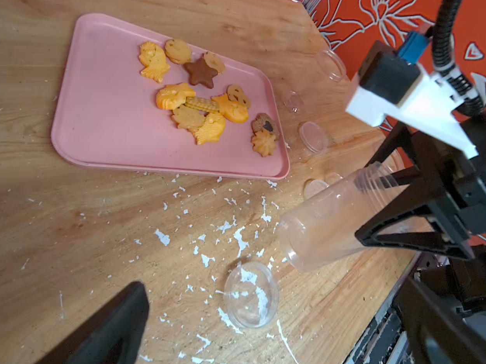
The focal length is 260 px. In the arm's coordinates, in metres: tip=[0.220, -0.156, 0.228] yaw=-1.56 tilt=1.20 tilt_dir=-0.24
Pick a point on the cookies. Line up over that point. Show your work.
Cookies: pixel (193, 99)
Where the gripper would land: (144, 335)
Gap right in the picture ~ -0.013 m (as if seen from straight overhead; perspective puts the point's pixel right of the landing spot)
Gap up in the picture ~ 0.262 m
Picture right, in the arm's axes = (cos(yaw), sin(yaw)) = (cos(-1.56), sin(-1.56)) = (0.011, -1.000)
Picture up, in the arm's axes = (-sin(yaw), cos(yaw)) = (1.000, 0.011)
Move = gap right * picture right + gap up * picture up = -0.013 * (0.011, -1.000) + 0.262 * (1.000, 0.011) = (0.262, 0.016) m
Goal = tip + move = (0.220, -0.156) + (0.262, 0.016) = (0.482, -0.140) m
Length of the move = sqrt(0.262**2 + 0.016**2) = 0.262 m
Lined up already (within 0.02 m)? 0.262 >= 0.02, so no
